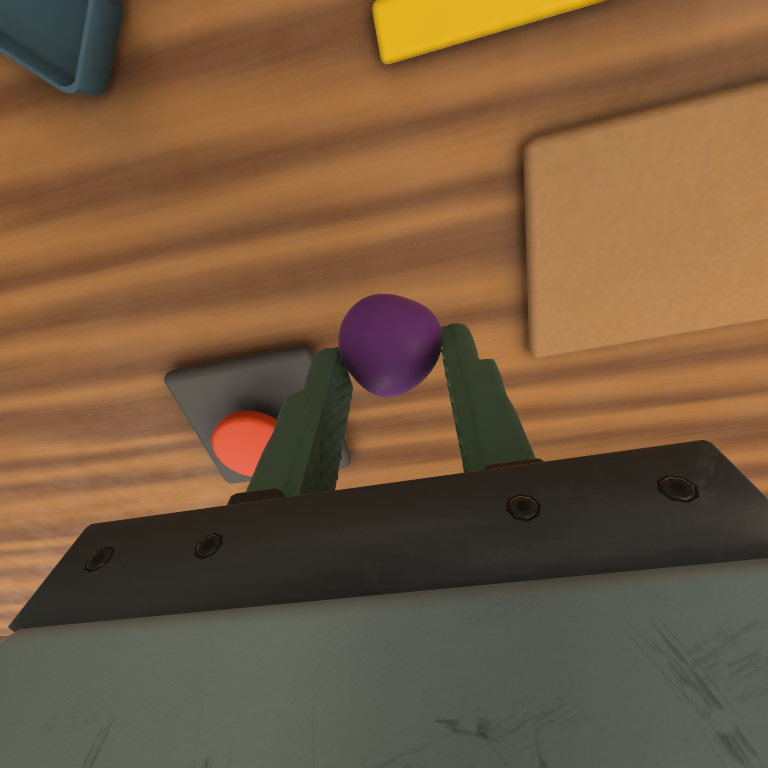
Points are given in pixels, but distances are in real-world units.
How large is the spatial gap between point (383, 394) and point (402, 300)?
0.110ft

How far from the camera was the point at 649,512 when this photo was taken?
2.06 inches

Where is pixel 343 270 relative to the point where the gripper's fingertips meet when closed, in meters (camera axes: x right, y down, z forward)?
(-0.035, -0.078, 0.153)

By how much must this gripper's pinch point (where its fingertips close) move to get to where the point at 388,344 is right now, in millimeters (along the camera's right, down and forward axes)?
(-2, -3, -25)

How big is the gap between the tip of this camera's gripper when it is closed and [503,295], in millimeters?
193

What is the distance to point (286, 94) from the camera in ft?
0.81

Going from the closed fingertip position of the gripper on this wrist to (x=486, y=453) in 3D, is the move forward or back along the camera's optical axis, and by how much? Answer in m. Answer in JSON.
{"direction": "back", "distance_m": 0.068}

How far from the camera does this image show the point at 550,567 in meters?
0.05

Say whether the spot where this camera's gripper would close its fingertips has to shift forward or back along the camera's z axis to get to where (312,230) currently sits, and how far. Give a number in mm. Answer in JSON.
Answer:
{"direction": "forward", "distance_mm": 137}

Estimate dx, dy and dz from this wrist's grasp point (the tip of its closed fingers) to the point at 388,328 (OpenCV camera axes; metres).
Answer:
(-0.002, -0.008, -0.024)

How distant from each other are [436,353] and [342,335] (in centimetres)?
3.4

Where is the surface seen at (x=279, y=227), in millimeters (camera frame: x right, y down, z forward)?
(-77, -115, 289)

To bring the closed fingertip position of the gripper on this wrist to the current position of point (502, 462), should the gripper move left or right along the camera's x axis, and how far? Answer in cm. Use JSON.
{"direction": "right", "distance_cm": 2.1}

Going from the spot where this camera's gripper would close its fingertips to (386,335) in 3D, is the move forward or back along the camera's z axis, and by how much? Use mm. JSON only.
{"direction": "back", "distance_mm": 24}

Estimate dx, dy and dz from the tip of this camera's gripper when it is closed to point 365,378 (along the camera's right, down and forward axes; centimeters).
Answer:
(-1.0, 0.8, -1.6)

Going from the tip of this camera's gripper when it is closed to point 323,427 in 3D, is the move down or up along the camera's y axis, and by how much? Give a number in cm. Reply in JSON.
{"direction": "down", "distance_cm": 2.2}

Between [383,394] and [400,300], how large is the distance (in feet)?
0.11

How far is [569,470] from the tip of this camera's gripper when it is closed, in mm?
98

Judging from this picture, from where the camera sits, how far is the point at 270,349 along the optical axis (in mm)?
345

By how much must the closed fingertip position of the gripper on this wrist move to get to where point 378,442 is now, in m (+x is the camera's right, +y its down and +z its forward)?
(-0.009, 0.069, 0.247)
